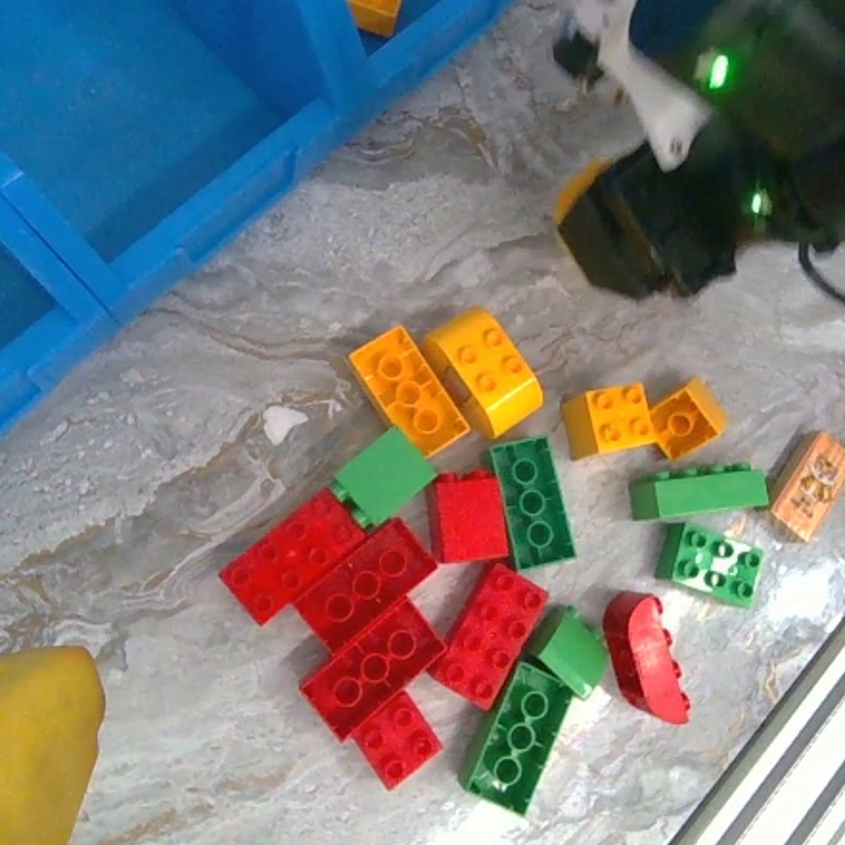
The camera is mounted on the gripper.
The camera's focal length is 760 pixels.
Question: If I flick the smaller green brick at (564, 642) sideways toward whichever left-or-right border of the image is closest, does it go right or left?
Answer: right

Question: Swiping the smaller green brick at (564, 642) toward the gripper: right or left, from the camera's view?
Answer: left

